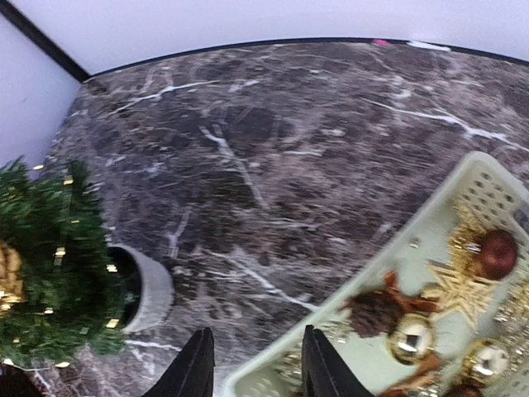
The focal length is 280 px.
If grasping right here misses the gold bauble at <412, 341>, was the gripper too far to the right or left in the camera view? left
Reading the photo as a north-up map, which of the maroon bauble at <498, 254> or the gold bauble at <412, 341> would you reach first when walking in from its northern edge? the maroon bauble
Which direction should a lid resting on the gold bauble at <412, 341> be shifted in the image to cover the maroon bauble at <498, 254> instead, left or right? right
To centre the basket at <497, 198> by extending the frame, which side should I extend, right or left? right
